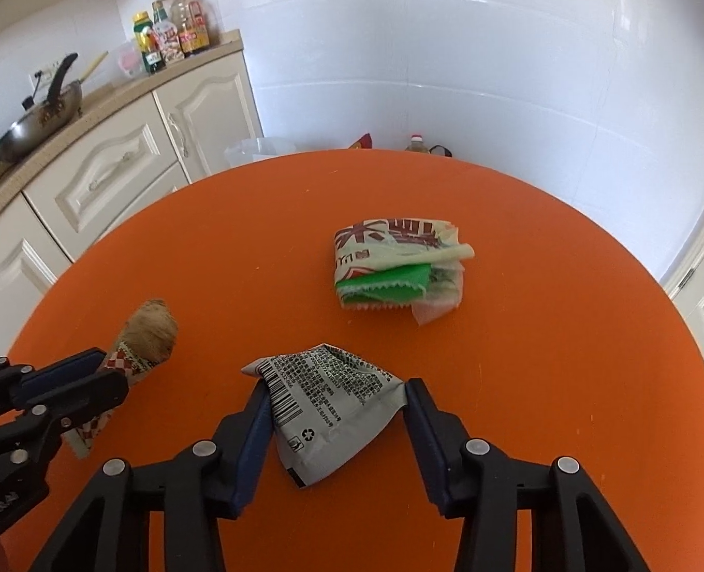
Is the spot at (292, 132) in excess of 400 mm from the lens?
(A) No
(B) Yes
(B)
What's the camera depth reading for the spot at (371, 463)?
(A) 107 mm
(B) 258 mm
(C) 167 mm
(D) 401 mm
(A)
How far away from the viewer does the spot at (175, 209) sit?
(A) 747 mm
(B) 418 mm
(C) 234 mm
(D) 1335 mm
(C)
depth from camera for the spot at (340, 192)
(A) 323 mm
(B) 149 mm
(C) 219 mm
(C)
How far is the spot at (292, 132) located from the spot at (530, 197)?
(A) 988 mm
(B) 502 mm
(A)
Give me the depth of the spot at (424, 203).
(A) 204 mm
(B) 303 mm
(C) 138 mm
(A)
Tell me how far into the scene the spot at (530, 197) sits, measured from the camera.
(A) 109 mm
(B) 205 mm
(B)
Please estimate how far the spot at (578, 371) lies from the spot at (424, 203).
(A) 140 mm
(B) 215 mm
(A)
